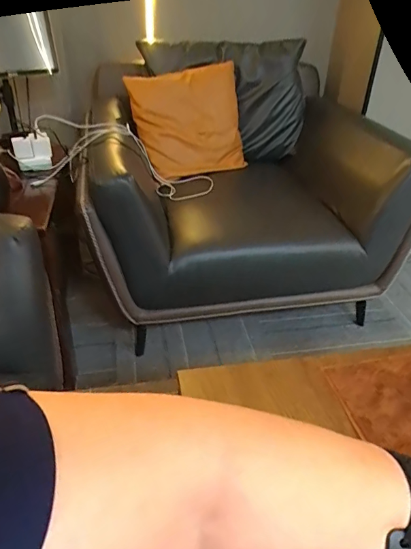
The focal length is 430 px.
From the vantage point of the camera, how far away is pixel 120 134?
138.2cm

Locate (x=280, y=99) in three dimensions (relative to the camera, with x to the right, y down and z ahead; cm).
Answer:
(30.0, -69.6, 172.7)

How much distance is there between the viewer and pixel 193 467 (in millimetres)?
201

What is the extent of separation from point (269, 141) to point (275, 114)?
106 millimetres

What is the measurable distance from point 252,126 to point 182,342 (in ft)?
2.93

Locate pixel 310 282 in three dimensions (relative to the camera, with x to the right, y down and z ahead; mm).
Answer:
(333, 25, 1371)

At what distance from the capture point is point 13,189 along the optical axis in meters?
1.12

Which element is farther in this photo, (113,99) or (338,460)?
(113,99)

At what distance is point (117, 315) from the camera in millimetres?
1536

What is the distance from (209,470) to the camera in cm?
20.4

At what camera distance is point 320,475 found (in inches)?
8.96

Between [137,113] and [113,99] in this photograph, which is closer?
[137,113]

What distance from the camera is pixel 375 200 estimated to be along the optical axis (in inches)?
50.30

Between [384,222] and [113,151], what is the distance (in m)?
0.84

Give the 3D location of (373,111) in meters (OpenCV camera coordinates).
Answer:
(0.656, -0.635, 1.687)

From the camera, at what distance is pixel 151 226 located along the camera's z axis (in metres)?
1.28

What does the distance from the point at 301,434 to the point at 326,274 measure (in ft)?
3.82

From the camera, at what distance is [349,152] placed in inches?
54.70

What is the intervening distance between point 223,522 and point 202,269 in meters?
1.03

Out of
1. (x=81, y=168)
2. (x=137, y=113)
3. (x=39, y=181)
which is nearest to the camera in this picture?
(x=39, y=181)

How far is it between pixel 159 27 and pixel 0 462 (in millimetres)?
1863

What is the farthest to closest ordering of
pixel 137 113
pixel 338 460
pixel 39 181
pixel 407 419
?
pixel 137 113 > pixel 39 181 > pixel 407 419 > pixel 338 460

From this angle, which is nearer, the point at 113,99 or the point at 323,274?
the point at 323,274
